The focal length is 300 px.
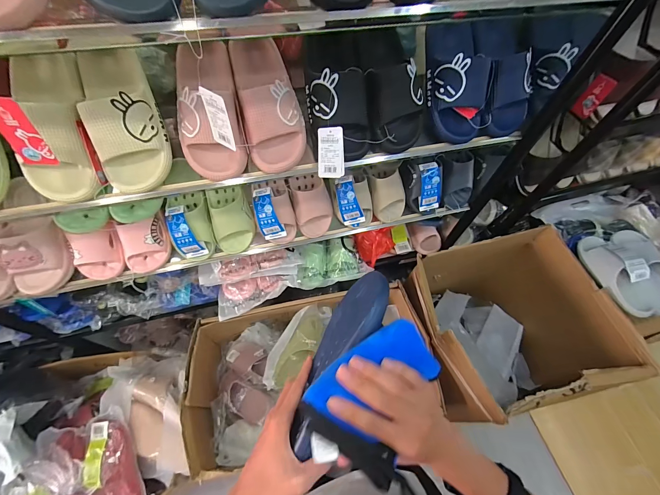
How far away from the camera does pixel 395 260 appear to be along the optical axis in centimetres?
109.8

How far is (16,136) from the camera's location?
384 mm

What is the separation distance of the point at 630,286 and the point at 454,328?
0.504 m

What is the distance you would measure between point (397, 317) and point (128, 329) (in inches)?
41.83

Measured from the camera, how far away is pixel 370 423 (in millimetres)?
299

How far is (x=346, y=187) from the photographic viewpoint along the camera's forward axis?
29.95 inches

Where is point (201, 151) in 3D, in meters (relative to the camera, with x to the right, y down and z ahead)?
(-0.231, -0.173, 0.531)

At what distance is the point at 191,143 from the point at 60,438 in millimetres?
929

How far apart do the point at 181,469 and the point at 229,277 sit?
0.583 metres

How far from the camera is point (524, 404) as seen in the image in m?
0.710

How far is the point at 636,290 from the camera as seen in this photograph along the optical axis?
846mm

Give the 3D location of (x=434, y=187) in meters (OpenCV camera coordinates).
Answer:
(0.284, -0.163, 0.801)

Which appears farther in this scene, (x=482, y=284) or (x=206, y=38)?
(x=482, y=284)

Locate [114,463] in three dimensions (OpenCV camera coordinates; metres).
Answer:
(-0.570, 0.570, 0.782)

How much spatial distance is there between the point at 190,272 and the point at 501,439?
1.596 meters

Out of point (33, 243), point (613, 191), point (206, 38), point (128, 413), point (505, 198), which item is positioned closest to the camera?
point (206, 38)

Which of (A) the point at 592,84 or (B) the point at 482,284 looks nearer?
(A) the point at 592,84

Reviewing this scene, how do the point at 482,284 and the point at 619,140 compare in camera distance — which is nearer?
the point at 619,140

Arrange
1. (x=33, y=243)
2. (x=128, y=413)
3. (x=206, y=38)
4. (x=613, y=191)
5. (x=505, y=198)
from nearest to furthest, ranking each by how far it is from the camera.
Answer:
(x=206, y=38)
(x=33, y=243)
(x=128, y=413)
(x=505, y=198)
(x=613, y=191)

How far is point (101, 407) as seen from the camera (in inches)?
34.42

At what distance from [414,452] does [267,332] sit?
2.733ft

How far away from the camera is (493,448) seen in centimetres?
141.3

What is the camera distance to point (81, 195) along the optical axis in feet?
1.664
